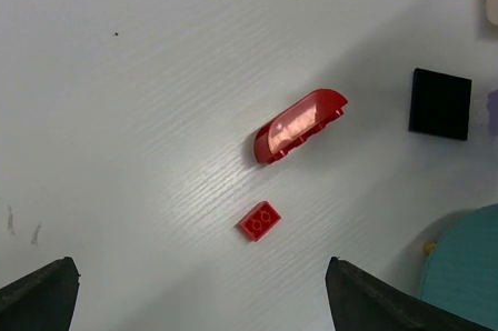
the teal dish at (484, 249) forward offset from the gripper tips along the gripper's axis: 65 mm
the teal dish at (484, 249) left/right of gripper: right
